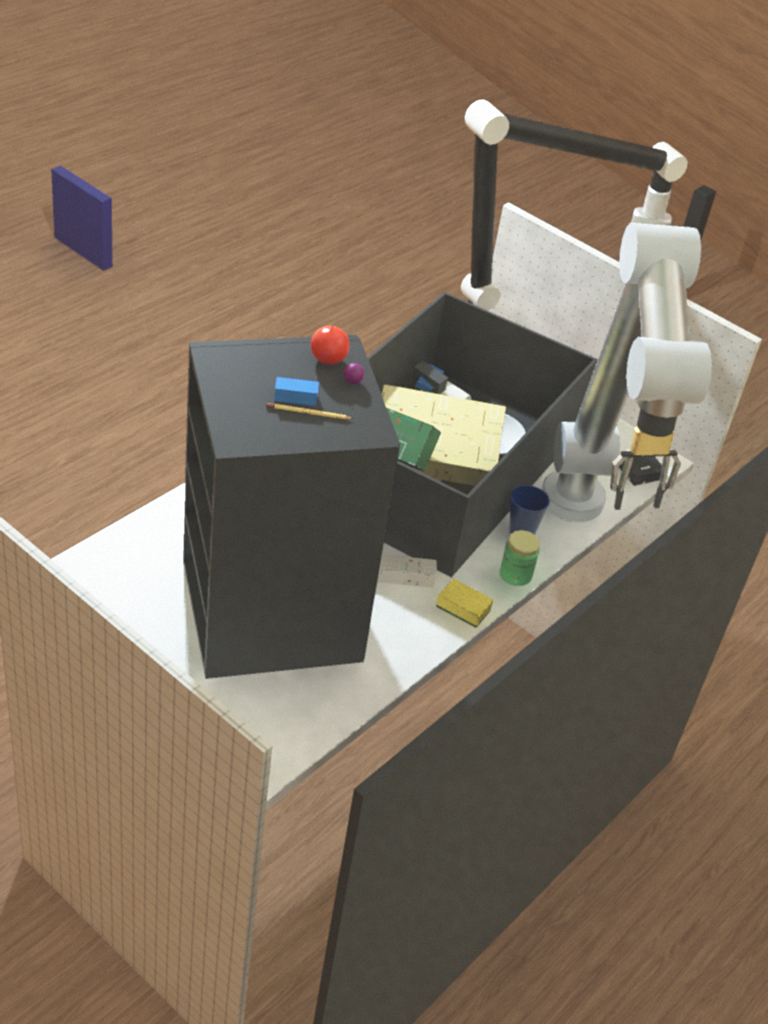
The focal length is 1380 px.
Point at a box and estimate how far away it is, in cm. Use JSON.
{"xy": [644, 470], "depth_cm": 311.9}
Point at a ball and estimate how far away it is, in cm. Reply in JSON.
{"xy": [354, 373], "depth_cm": 236.0}
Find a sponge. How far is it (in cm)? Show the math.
Pixel: (464, 603)
Edges: (442, 591), (486, 614)
Apparent size = √((486 − 442)² + (614 − 591)²) = 50 px
Physical size ≈ 10.0 cm
Distance from the camera = focal length × physical size / apparent size = 1380 × 10.0 / 50 = 276.0 cm
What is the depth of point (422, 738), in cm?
218.0
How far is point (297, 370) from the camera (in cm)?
239.5
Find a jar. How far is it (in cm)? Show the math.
Pixel: (519, 558)
Edges: (513, 585), (526, 531)
Apparent size = √((526 − 513)² + (585 − 531)²) = 56 px
Physical size ≈ 11.5 cm
Distance from the camera = focal length × physical size / apparent size = 1380 × 11.5 / 56 = 283.4 cm
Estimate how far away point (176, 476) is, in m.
4.346
